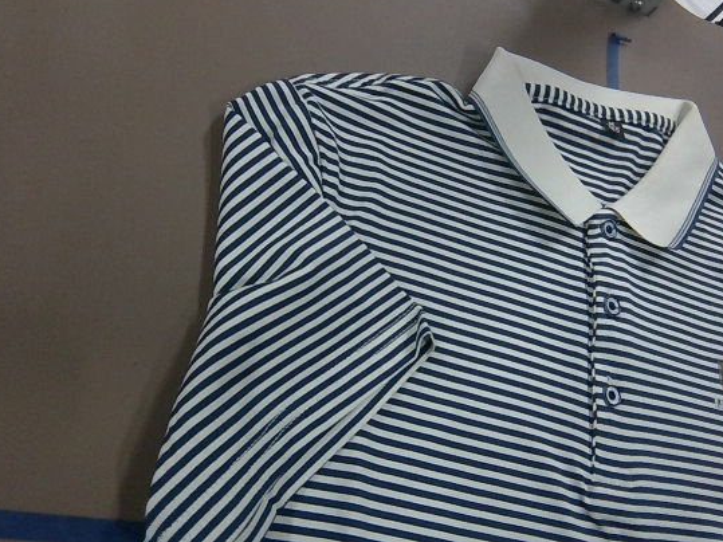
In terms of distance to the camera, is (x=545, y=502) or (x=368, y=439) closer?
(x=368, y=439)

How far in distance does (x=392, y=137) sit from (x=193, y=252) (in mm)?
129

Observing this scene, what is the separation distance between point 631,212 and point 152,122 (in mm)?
280

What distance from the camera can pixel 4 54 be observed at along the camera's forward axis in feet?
0.952

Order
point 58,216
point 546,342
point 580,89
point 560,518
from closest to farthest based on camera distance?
point 58,216 → point 560,518 → point 546,342 → point 580,89

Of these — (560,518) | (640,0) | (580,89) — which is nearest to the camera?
(560,518)

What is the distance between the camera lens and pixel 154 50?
31.7 centimetres

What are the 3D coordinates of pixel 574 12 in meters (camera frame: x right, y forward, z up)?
(0.150, 0.436, 0.182)

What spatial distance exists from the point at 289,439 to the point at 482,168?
0.190 m

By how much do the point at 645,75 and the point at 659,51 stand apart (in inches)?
1.18

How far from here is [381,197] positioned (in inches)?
13.00

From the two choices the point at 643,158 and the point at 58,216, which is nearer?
the point at 58,216

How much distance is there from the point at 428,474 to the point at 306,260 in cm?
11.5

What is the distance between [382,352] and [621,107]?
0.244 m

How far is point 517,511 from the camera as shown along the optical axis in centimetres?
30.0

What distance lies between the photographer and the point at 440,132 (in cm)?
35.7

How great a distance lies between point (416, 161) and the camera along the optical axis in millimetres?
348

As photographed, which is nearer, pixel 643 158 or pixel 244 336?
pixel 244 336

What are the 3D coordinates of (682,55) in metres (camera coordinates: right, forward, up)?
(0.241, 0.463, 0.162)

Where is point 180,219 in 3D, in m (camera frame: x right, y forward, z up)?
(-0.085, 0.294, 0.024)

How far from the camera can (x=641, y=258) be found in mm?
381

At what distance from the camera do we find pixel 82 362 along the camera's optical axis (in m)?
0.259

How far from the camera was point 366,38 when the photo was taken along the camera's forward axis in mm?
367
